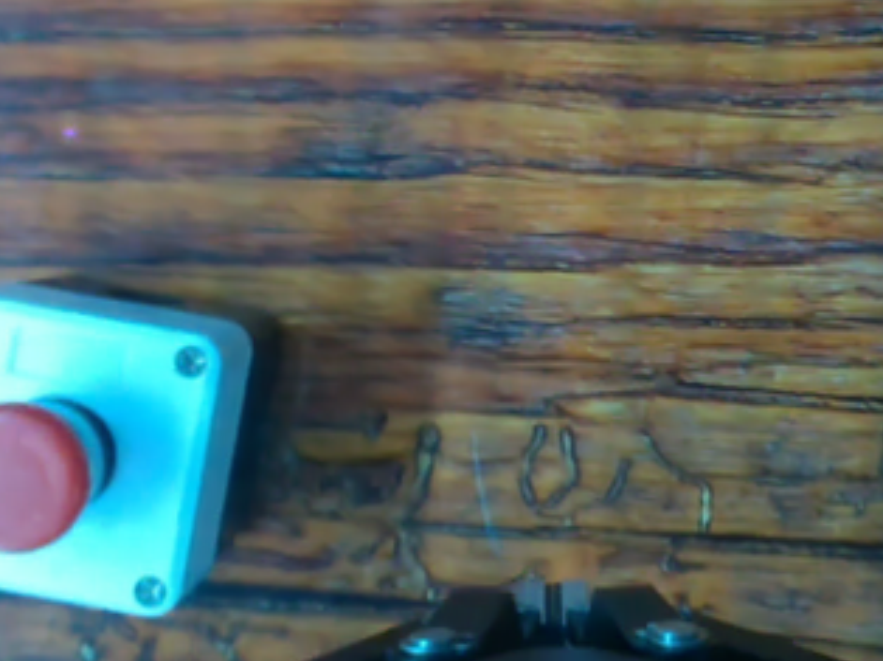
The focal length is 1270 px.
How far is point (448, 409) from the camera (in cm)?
37.8
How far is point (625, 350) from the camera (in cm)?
37.7
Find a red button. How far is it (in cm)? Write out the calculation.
Pixel: (15, 473)
Edges: (15, 406), (15, 549)
Size in pixels = 549 - 406 = 143 px
Real size ≈ 3.2 cm
Distance from the camera = focal length · real size / size in pixels = 1270 · 3.2 / 143 = 28.4 cm
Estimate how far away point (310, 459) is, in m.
0.379
